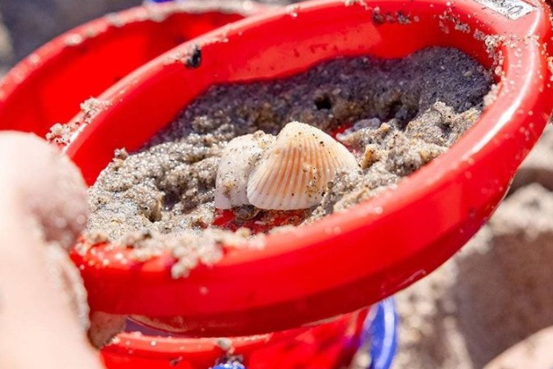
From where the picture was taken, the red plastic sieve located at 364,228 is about 14.5 inches away.
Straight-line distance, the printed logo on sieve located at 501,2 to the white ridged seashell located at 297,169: 3.9 inches.
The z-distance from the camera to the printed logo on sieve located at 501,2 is 17.7 inches.
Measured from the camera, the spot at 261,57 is 19.9 inches away.
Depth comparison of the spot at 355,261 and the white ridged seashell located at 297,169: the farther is the white ridged seashell located at 297,169.
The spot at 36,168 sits 14.0 inches from the camera.
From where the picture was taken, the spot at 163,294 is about 14.8 inches away.
